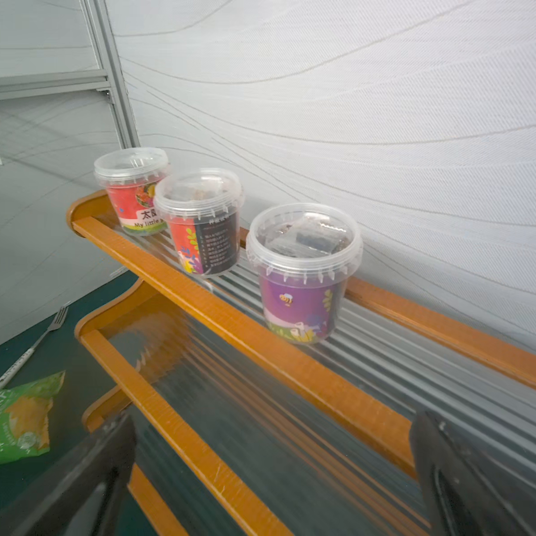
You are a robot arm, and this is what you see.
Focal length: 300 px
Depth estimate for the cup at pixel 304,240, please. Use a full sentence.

In this image, the depth of the cup at pixel 304,240 is roughly 18.9 centimeters.

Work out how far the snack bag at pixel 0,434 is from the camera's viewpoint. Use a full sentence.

Measured from the camera, the snack bag at pixel 0,434 is 40.5 centimeters away.

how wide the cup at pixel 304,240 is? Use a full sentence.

To fit around the cup at pixel 304,240, the fingers should spread 6.2 centimeters.

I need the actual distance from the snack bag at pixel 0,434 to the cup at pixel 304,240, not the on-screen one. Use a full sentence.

From the snack bag at pixel 0,434 to the cup at pixel 304,240 it is 49.8 centimeters.

